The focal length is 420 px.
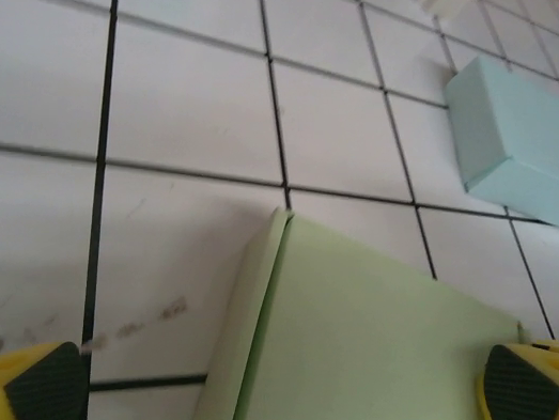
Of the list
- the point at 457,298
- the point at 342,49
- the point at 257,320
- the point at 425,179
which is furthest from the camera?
the point at 342,49

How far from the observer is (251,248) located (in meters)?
0.202

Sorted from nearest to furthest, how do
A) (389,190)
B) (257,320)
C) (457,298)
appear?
1. (257,320)
2. (457,298)
3. (389,190)

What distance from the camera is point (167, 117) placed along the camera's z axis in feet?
0.748

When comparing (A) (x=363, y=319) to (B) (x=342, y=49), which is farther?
(B) (x=342, y=49)

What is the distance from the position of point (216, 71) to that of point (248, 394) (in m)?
0.190

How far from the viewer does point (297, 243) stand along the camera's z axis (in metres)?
0.182

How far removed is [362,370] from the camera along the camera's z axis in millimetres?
165

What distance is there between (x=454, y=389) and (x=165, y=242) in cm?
14.4

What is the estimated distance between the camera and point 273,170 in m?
0.246

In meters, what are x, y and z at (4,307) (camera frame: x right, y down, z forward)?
(-0.104, 0.037, 0.158)

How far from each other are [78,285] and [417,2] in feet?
1.345

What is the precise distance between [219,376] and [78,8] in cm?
20.9

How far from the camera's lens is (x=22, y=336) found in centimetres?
15.7

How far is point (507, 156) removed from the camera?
29.2 centimetres

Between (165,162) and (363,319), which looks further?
(165,162)

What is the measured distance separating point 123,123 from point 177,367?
12.2 centimetres

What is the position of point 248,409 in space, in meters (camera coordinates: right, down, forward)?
(-0.010, 0.067, 0.141)

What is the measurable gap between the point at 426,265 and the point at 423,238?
0.063 feet

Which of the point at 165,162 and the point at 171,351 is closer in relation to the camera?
the point at 171,351

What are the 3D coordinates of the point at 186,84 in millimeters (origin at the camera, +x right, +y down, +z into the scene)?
(-54, -72, 244)

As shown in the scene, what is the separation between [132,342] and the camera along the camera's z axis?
17.3 cm

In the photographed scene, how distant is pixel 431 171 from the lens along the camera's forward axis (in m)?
0.313
